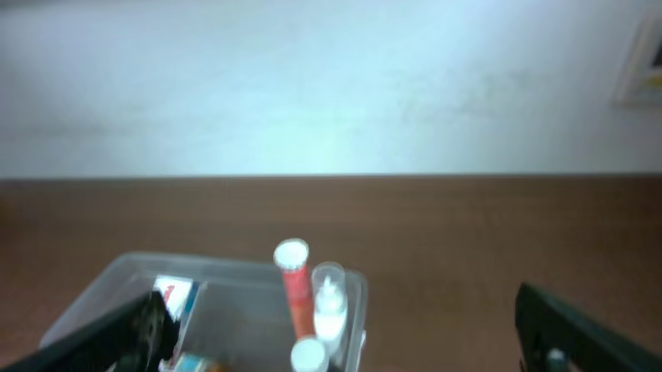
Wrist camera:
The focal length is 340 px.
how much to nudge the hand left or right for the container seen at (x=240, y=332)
left: 0.11 m
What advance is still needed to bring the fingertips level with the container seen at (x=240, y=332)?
around 0.24 m
